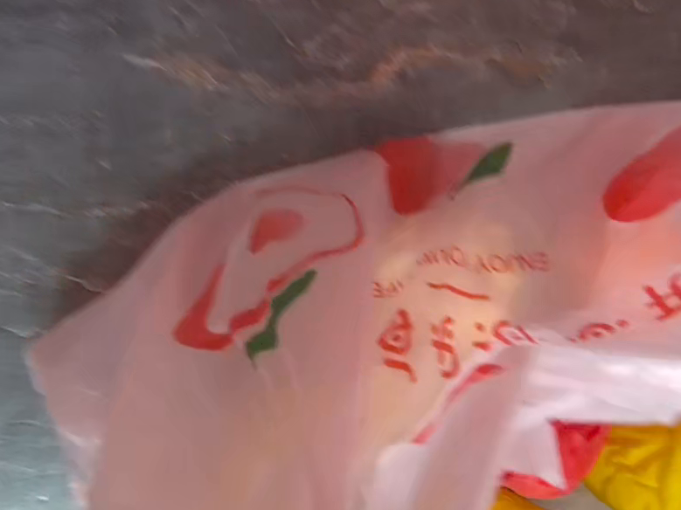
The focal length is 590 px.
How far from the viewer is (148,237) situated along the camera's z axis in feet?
0.75

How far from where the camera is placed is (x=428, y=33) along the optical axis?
25.1 cm

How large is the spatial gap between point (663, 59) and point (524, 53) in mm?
74

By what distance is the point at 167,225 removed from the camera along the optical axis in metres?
0.23

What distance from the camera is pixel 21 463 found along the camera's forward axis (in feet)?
0.73

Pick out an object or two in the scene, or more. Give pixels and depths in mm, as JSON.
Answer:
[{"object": "fake fruits", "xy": [676, 492], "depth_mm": 227}]

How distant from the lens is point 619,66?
275 millimetres

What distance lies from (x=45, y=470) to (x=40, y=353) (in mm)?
43

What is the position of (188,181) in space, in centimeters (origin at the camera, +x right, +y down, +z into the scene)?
(-5.8, -2.6, 23.1)

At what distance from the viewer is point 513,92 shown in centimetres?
26.2

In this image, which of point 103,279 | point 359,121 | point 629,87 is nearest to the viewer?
point 103,279

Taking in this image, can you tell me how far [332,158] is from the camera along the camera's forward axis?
244 mm

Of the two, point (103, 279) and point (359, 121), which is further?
point (359, 121)

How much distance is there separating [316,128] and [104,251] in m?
0.09

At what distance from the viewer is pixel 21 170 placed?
8.50 inches

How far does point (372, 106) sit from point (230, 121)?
2.29 inches

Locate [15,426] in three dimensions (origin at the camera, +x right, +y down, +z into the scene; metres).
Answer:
(-0.122, 0.061, 0.221)

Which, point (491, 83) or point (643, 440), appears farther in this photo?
point (491, 83)
